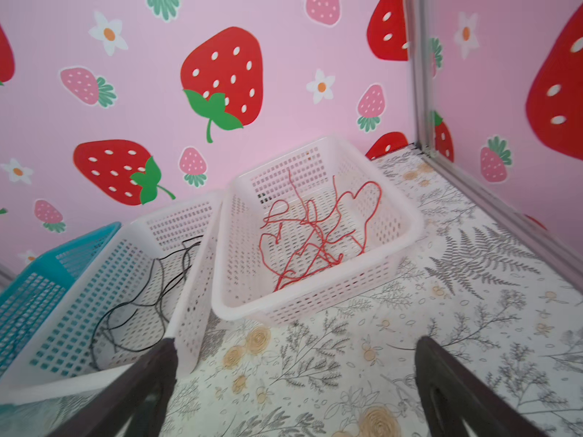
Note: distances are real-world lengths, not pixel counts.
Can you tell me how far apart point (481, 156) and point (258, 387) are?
50.3 centimetres

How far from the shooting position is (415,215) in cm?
27.4

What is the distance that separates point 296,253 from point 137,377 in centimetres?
37.3

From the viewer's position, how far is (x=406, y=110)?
1.846ft

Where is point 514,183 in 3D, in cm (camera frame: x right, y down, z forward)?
(35.3, -5.2, 37.8)

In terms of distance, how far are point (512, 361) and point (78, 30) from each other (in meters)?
0.79

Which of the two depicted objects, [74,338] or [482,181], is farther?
[482,181]

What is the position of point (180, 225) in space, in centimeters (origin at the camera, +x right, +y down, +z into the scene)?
(-25.4, 1.4, 57.0)

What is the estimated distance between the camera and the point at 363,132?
22.96 inches

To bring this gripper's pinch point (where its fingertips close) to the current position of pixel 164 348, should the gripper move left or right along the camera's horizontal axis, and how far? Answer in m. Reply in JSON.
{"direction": "left", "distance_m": 0.046}

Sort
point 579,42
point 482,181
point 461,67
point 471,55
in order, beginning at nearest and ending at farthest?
1. point 579,42
2. point 471,55
3. point 461,67
4. point 482,181

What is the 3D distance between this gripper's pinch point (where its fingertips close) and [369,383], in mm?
229

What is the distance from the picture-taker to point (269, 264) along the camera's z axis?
1.488ft

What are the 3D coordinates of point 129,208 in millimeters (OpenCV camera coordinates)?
(-427, -24, 654)

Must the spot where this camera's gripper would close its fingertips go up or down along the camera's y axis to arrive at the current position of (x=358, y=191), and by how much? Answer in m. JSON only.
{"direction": "up", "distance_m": 0.093}

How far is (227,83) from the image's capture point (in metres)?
0.51

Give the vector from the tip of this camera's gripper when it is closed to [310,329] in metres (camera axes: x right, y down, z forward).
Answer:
(0.025, 0.095, 0.244)

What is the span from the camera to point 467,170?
1.597 feet

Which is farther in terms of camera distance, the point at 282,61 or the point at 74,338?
the point at 282,61

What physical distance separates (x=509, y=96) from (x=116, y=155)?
0.75m

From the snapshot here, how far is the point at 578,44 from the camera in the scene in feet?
0.76

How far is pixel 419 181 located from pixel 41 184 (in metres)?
0.86

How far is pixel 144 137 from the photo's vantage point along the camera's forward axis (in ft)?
1.84

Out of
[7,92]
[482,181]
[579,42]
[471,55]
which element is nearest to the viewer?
[579,42]

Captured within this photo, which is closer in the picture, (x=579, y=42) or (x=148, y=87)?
(x=579, y=42)

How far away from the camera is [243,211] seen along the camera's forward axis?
1.668 ft

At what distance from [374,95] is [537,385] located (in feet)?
1.69
